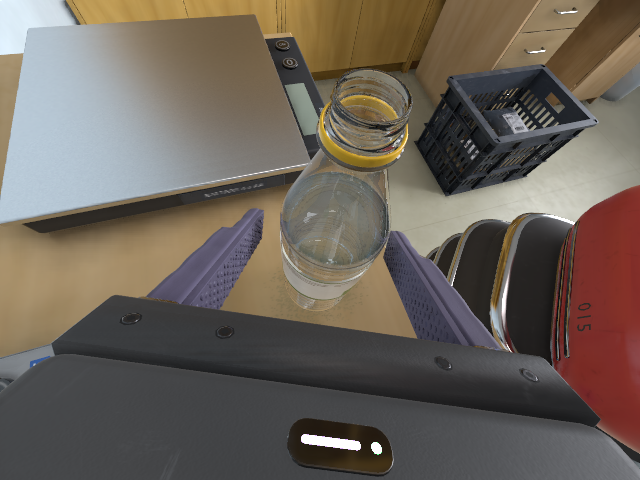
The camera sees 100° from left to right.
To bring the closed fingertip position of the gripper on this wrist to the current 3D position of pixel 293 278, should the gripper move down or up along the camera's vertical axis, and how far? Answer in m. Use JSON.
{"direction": "down", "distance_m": 0.031}

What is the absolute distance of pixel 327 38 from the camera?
138.7 centimetres

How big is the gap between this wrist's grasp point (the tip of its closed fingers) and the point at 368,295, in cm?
10.1

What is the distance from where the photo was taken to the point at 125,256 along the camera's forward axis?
0.267m

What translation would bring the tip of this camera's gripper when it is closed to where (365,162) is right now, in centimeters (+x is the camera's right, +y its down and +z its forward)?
(1.1, -2.1, -12.0)

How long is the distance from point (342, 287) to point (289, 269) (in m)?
0.037

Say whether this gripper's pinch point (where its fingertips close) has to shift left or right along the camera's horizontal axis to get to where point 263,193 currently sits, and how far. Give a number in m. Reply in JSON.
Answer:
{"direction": "left", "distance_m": 0.070}

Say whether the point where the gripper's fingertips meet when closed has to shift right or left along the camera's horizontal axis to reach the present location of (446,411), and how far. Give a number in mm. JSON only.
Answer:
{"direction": "right", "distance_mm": 23}

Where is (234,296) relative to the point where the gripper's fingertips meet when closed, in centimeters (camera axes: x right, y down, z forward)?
(-8.8, 6.0, 5.3)

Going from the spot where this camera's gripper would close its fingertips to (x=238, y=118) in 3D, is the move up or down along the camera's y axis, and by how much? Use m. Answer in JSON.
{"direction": "up", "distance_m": 0.131}

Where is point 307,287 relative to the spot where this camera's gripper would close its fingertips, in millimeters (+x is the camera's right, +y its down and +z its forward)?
(-13, 36, -28)

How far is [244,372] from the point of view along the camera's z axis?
0.060 metres

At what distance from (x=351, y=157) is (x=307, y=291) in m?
0.122

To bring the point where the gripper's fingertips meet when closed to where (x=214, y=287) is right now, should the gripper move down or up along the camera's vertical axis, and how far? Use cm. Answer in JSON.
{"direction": "down", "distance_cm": 2.5}

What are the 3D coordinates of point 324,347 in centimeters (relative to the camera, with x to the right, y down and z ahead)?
(0.1, 2.8, 7.0)

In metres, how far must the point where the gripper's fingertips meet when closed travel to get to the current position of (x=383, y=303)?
0.113

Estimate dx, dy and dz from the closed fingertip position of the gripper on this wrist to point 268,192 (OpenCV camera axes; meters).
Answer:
(-0.065, -0.051, 0.106)

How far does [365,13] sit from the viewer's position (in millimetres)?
1336

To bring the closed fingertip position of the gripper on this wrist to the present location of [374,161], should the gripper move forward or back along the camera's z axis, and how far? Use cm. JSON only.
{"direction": "back", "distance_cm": 12.1}
